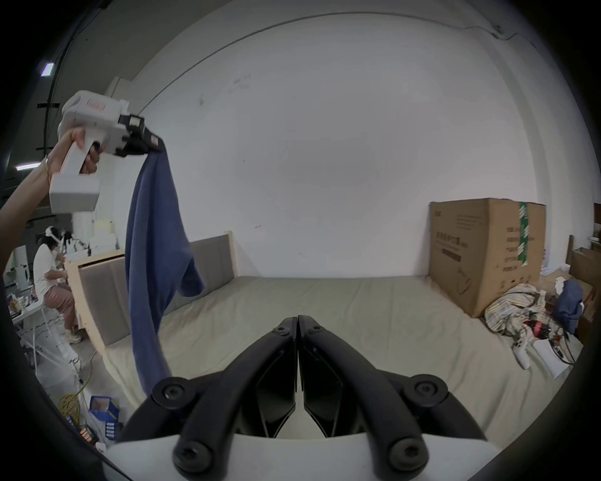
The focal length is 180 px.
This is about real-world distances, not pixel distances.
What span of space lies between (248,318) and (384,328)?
588mm

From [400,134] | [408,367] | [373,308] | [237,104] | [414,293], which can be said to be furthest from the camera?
[237,104]

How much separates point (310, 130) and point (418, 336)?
1335 mm

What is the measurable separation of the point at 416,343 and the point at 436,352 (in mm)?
86

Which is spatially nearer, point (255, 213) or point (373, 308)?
point (373, 308)

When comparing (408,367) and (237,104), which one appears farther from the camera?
(237,104)

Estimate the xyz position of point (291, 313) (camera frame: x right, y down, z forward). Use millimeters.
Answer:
(-44, 336, 785)

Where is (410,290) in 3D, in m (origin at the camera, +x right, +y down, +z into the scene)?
(0.613, 0.278, 0.851)

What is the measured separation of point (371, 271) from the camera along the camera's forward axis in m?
1.155

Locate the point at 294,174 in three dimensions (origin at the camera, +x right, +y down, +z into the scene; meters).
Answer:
(-0.047, -0.472, 1.202)

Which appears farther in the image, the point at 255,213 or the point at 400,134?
the point at 255,213

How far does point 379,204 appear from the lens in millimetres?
1079

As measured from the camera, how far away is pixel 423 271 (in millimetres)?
1051

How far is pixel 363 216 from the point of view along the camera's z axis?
3.679 ft

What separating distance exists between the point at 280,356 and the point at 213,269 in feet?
4.118

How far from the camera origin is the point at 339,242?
1.191m

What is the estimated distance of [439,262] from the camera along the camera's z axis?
2.852 ft

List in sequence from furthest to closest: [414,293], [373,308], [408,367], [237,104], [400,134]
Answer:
[237,104] > [400,134] > [414,293] > [373,308] > [408,367]

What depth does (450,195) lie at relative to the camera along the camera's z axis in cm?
90.9

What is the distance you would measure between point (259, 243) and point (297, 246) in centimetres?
31.1

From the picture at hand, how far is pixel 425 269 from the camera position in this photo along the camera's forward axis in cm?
104.4

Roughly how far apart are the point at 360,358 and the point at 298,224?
3.946 ft

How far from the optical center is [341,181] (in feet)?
3.683
